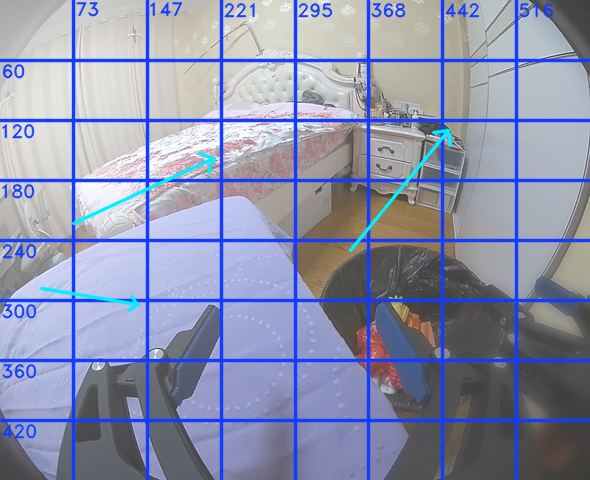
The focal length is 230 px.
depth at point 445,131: 119.3cm
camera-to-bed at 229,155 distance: 70.0cm
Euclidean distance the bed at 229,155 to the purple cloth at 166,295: 62.0cm
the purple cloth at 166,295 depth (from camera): 20.8cm
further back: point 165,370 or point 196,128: point 196,128
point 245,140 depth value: 80.4cm
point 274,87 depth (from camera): 184.0cm
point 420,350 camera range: 7.3cm
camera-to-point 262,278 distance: 22.1cm
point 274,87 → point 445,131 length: 162.8cm
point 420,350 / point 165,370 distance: 9.6cm
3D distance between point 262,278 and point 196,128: 208.0cm
